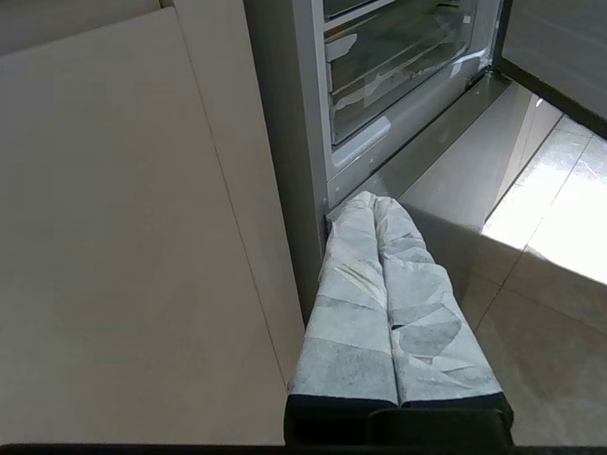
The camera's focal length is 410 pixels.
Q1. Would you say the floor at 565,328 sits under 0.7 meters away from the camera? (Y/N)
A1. N

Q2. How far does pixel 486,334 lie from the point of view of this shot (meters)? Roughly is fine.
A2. 1.11 meters

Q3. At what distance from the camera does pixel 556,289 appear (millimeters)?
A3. 1192 millimeters

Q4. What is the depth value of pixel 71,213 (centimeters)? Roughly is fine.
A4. 36 centimeters

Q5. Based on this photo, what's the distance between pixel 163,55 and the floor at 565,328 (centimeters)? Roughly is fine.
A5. 122 centimeters

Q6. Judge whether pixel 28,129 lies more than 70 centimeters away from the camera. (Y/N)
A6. N

